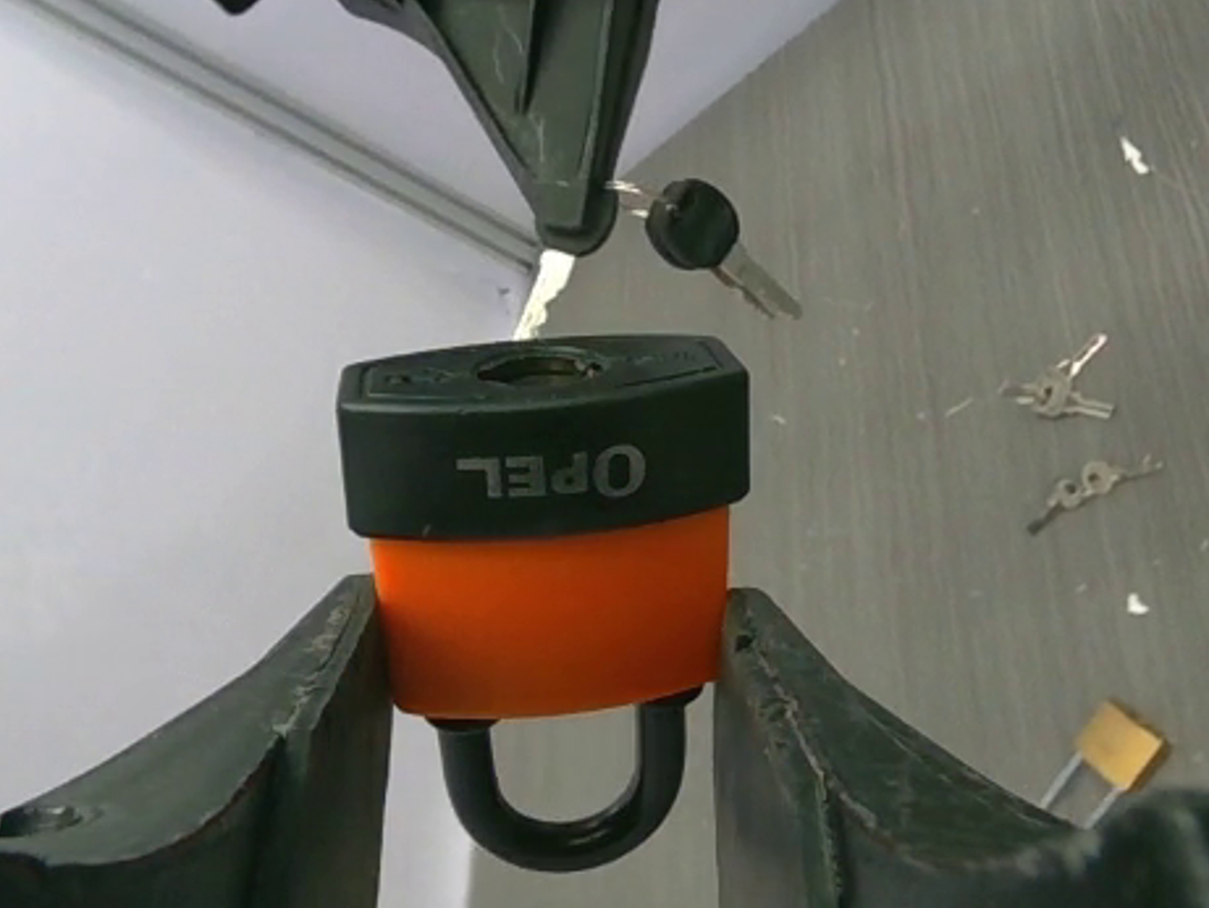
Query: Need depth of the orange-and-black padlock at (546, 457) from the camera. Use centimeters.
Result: Roughly 12.0 cm
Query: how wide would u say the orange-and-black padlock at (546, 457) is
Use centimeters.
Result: Roughly 4.0 cm
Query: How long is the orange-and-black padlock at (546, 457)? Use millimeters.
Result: Roughly 71 mm
